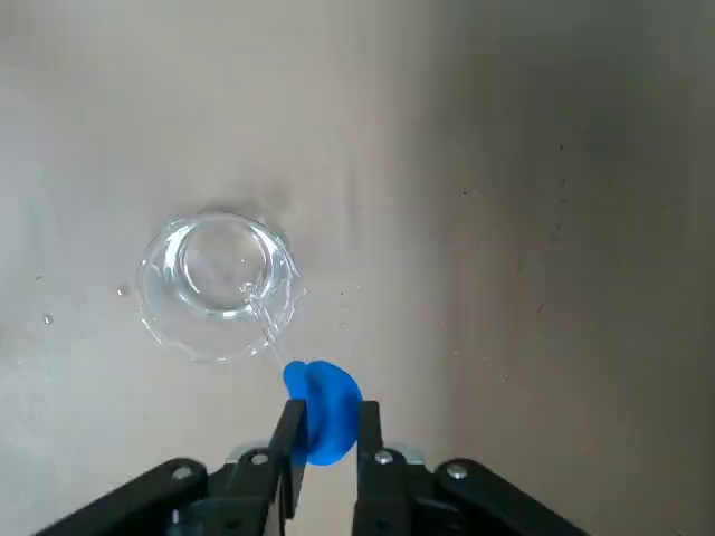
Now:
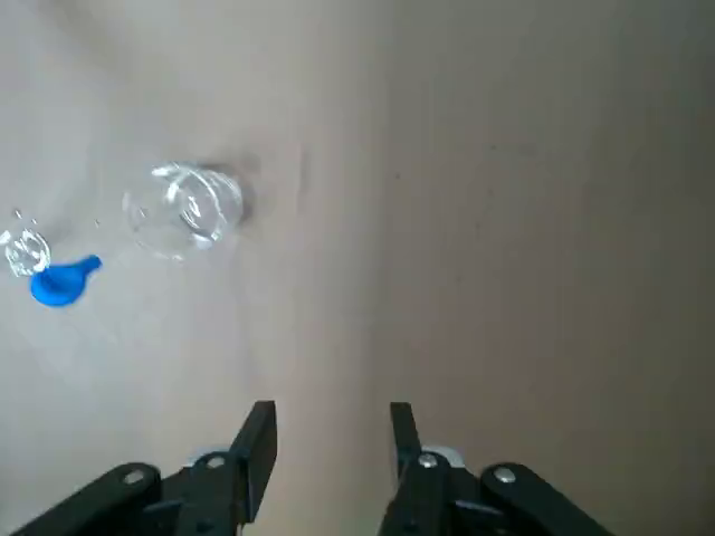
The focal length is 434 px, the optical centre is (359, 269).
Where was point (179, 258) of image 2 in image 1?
[190, 347]
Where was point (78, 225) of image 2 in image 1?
[19, 328]
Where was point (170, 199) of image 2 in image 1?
[171, 266]
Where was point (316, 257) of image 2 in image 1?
[378, 309]
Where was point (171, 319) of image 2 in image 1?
[187, 438]
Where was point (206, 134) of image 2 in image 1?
[211, 165]
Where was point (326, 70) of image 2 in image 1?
[366, 65]
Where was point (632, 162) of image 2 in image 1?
[689, 144]
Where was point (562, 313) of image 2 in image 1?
[642, 319]
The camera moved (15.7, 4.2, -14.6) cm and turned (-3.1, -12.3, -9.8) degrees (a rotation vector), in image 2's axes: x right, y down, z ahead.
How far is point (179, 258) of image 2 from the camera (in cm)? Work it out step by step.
In image 1: (190, 347)
Lens distortion: small
Corrected for the turn = (190, 347) rotated by (3.1, 12.3, 9.8) degrees = (283, 299)
Parallax in x = 283 - 179 = 104 px
Pixels from centre = 283 - 359 = -76 px
Depth = (focal length * move right - pixels from centre * move ahead) / parallax = (434 * 15.7 - (-76) * (-14.6)) / 104 = (6813.8 - 1109.6) / 104 = 5704.2 / 104 = 54.8 cm
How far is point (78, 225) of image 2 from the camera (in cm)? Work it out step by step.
In image 1: (19, 328)
Lens distortion: small
Corrected for the turn = (19, 328) rotated by (3.1, 12.3, 9.8) degrees = (147, 255)
Parallax in x = 147 - 78 = 69 px
Pixels from centre = 147 - 359 = -212 px
Depth = (focal length * move right - pixels from centre * move ahead) / parallax = (434 * 15.7 - (-212) * (-14.6)) / 69 = (6813.8 - 3095.2) / 69 = 3718.6 / 69 = 53.9 cm
